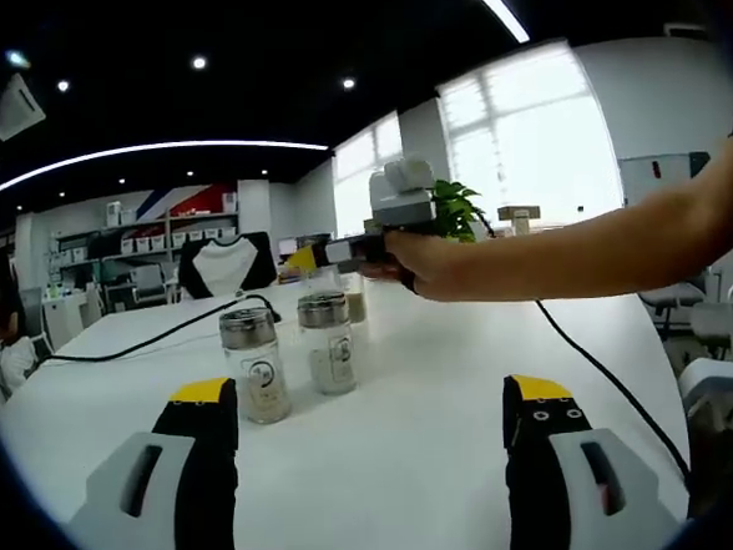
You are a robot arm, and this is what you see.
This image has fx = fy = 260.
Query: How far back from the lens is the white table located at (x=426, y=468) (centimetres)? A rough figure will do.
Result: Depth: 12 centimetres.
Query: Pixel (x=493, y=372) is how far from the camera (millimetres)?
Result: It's about 216 millimetres away.
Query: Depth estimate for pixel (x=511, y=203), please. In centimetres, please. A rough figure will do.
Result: The camera is 210 centimetres from pixel (x=511, y=203).
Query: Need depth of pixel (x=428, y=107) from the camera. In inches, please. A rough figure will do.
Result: Around 100 inches.
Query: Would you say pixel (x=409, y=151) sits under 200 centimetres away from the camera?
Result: No.
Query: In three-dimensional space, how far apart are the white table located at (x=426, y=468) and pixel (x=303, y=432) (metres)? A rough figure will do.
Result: roughly 0.09 metres
